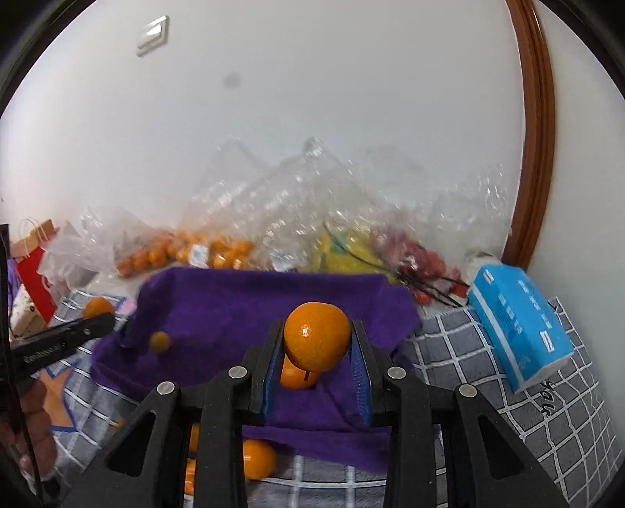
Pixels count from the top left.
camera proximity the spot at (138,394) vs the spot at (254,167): the spot at (138,394)
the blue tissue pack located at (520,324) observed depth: 17.6 centimeters
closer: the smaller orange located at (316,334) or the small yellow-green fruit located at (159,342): the smaller orange
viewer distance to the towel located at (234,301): 31.5 centimeters
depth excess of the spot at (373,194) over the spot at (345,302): 4.7 centimeters
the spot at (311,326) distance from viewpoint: 10.1 centimeters
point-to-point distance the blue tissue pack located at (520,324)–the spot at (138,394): 38.5 centimeters
